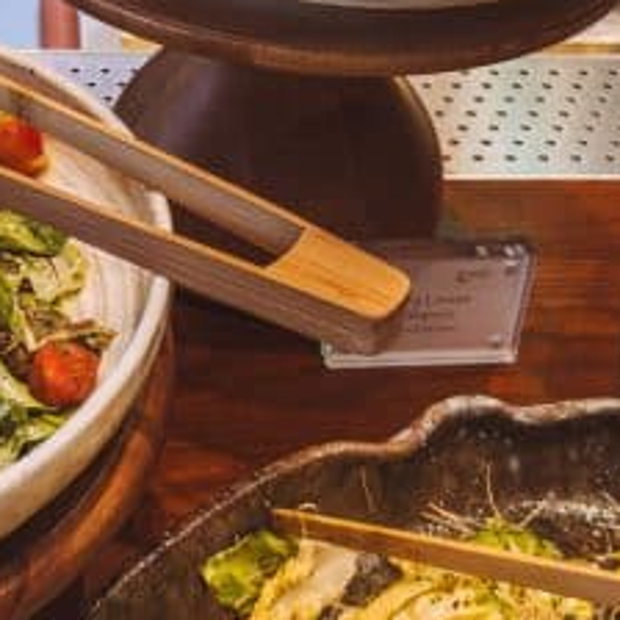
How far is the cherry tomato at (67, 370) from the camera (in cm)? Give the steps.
Opposite edges: (62, 339), (62, 411)
Real size ≈ 4.0 cm
Size in pixels = 411 - 339 = 72 px
Focal length ≈ 1520 px
Depth = focal length * real size / size in pixels = 1520 * 4.0 / 72 = 84.4 cm
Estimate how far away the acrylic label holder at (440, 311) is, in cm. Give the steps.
Opposite edges: (322, 347), (520, 342)
Real size ≈ 14.3 cm
Size in pixels = sqrt((520 - 322)^2 + (347 - 342)^2) = 198 px
Depth = focal length * real size / size in pixels = 1520 * 14.3 / 198 = 109.8 cm
